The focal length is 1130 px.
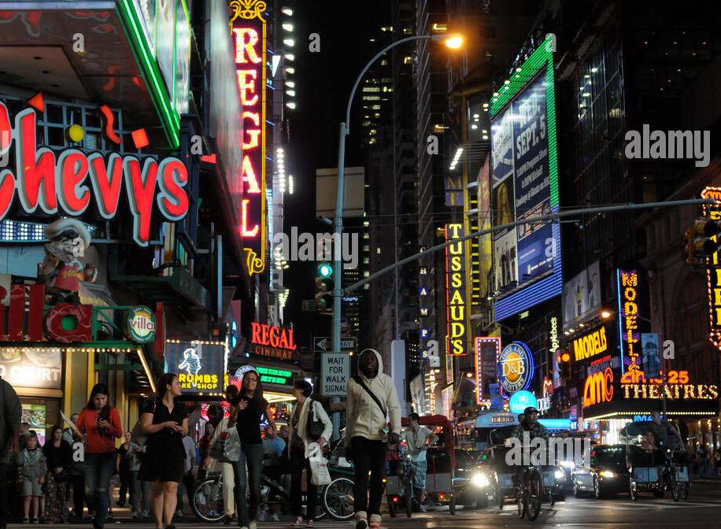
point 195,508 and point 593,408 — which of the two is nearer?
point 195,508

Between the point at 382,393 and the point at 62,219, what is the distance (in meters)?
15.8

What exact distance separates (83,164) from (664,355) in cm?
5280

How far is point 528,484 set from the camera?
18905mm

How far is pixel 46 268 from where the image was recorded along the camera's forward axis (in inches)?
1022

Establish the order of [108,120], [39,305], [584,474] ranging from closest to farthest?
[39,305] → [108,120] → [584,474]

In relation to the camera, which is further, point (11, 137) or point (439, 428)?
point (439, 428)

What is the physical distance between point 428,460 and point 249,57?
45.5 metres

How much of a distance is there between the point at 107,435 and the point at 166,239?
17908 millimetres

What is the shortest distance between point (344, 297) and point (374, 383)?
1555 centimetres

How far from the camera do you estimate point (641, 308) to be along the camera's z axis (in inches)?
3092

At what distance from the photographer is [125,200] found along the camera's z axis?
91.7ft

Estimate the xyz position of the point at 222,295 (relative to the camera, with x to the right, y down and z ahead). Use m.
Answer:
(-6.72, 1.51, 54.73)

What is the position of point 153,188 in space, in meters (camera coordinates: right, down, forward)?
(-5.19, -1.91, 28.26)

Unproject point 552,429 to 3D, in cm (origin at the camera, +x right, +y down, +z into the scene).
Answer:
(1018, 874, 6018)

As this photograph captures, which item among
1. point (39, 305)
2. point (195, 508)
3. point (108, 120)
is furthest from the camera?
point (108, 120)

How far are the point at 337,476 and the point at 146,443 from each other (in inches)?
268

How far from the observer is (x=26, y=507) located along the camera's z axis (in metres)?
18.8

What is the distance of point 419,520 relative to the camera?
1917cm

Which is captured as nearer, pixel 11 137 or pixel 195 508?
pixel 195 508

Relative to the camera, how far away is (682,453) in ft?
108

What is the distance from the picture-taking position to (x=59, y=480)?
1968 centimetres

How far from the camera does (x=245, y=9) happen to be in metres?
67.9
